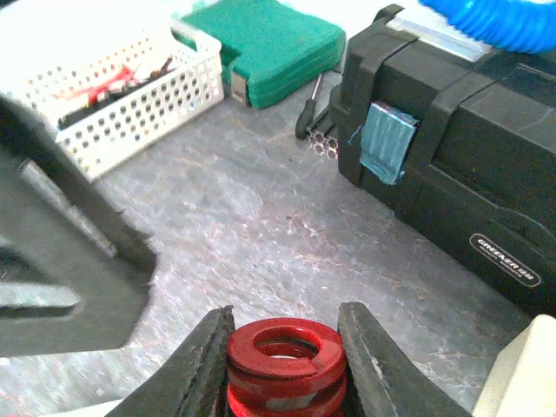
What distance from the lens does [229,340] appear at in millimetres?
85

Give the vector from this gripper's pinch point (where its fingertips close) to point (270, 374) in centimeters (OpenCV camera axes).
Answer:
(-0.2, 0.4, -2.2)

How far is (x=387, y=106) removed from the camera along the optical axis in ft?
0.93

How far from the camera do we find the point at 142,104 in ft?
1.40

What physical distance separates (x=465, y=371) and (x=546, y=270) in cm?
10.7

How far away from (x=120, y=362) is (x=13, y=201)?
28.7 cm

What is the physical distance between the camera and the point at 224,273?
35.4 centimetres

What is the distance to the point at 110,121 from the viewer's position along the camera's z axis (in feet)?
1.34

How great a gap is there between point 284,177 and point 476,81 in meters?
0.23

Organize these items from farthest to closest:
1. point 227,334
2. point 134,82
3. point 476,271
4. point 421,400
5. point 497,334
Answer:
point 134,82, point 476,271, point 497,334, point 227,334, point 421,400

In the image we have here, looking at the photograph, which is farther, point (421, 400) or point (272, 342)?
point (272, 342)

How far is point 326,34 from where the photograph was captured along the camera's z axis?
505 millimetres

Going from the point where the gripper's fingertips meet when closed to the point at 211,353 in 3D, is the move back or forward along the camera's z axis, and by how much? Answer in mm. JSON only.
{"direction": "back", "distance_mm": 27}

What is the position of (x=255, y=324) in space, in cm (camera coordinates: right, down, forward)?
(-0.5, 3.3, 9.4)

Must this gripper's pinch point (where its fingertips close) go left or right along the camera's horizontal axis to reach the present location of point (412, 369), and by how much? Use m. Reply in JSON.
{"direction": "right", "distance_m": 0.023}

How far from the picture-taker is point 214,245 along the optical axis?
37.4 cm

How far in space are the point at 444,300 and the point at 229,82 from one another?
15.83 inches

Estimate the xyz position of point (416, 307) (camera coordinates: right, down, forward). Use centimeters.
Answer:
(13.4, 9.5, 31.8)

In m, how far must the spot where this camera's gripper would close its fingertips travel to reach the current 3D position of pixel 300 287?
0.25

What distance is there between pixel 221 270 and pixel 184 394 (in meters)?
0.31

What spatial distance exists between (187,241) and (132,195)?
0.11 m

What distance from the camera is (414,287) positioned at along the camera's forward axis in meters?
0.33

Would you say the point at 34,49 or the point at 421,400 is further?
the point at 34,49

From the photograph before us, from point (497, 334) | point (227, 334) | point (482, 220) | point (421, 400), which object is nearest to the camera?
point (421, 400)

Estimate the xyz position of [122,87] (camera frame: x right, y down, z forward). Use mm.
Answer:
(-243, -189, 530)

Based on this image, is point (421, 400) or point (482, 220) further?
point (482, 220)

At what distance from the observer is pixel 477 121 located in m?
0.23
